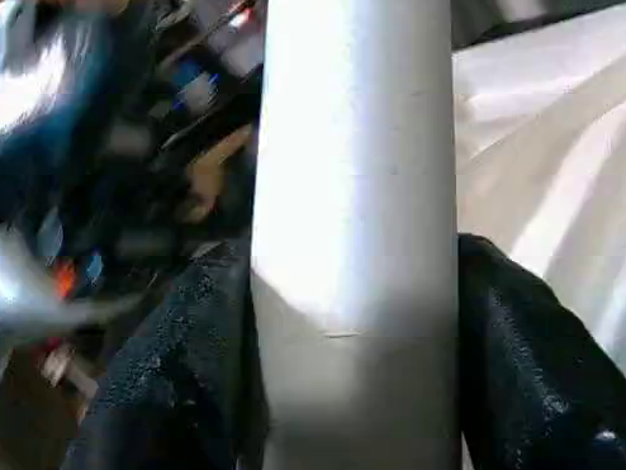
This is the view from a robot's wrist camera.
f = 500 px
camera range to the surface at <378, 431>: 8 cm.
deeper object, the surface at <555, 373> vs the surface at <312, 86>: The surface at <312, 86>.
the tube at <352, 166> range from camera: 9 cm.
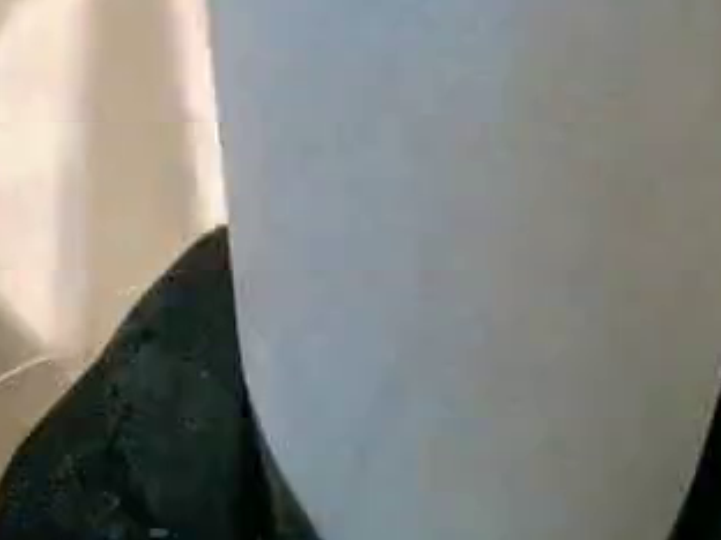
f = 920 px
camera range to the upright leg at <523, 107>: 5 cm.
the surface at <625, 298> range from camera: 6 cm.
